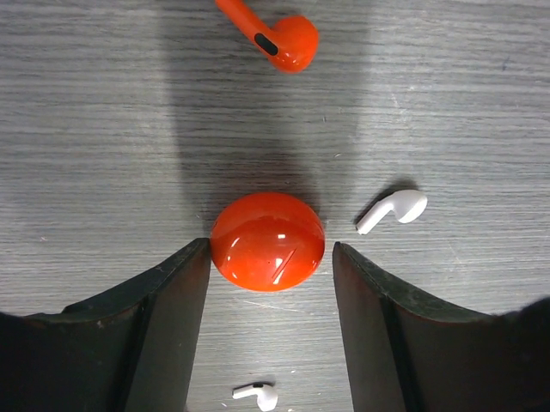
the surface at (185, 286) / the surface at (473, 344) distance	8.1 centimeters
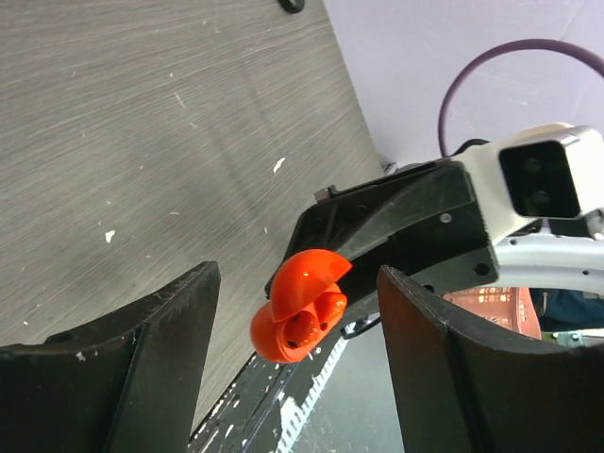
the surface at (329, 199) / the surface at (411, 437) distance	15.3 centimeters
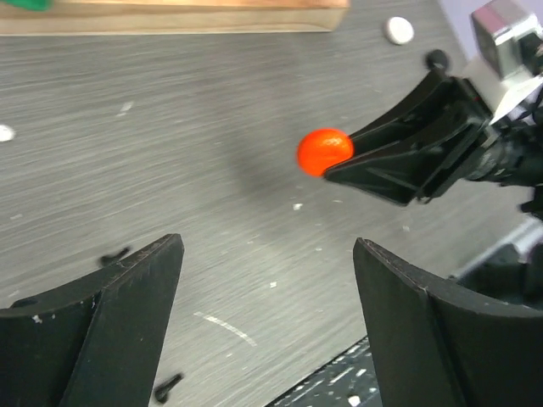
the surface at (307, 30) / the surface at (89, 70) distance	32.1 centimeters
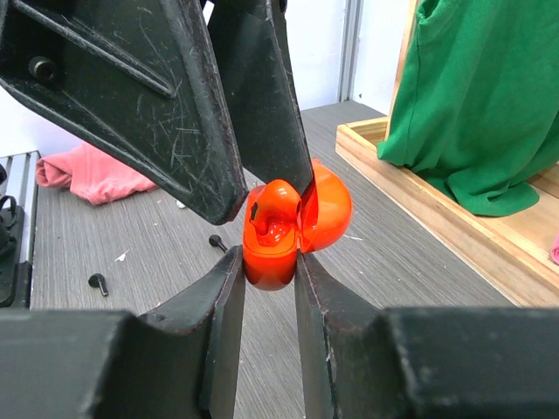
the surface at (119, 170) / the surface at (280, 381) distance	41.7 centimeters
